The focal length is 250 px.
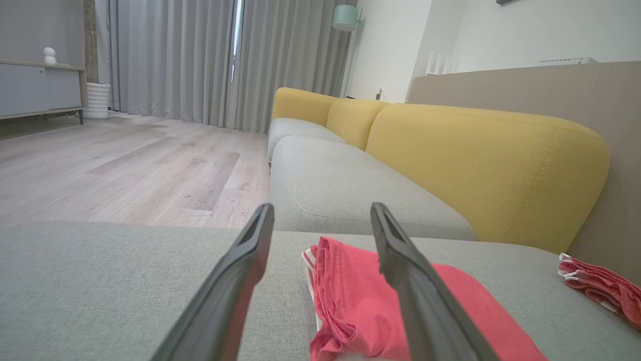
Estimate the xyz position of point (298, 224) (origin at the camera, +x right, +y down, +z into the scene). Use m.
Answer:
(-0.051, 0.079, 0.582)

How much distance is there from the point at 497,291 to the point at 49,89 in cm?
282.0

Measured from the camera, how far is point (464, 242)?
0.515 m

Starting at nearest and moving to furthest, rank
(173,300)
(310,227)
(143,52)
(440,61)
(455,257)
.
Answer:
1. (173,300)
2. (455,257)
3. (310,227)
4. (440,61)
5. (143,52)

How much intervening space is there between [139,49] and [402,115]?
11.009 ft

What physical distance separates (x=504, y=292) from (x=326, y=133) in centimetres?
179.1

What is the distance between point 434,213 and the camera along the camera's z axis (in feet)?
2.267

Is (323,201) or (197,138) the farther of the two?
(197,138)

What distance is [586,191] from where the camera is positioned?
0.647m

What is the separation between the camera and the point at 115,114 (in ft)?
9.281

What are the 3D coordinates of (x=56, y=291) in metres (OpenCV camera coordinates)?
(-0.243, 0.093, 0.212)

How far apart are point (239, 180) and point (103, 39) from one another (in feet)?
9.371

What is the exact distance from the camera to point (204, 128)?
3.033m

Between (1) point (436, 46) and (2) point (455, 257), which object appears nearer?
(2) point (455, 257)

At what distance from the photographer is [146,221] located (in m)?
0.974

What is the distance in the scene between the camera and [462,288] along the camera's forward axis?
0.820 feet

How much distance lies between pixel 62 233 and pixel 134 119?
3.206m

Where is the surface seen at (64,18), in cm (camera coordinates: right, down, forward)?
(-237.6, -160.5, 209.5)

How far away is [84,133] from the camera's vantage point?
194.2 centimetres

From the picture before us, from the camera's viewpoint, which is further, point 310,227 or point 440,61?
point 440,61

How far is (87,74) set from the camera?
2.306m

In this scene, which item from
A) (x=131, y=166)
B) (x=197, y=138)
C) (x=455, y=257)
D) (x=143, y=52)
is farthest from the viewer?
(x=143, y=52)

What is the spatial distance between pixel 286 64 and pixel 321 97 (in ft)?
3.246
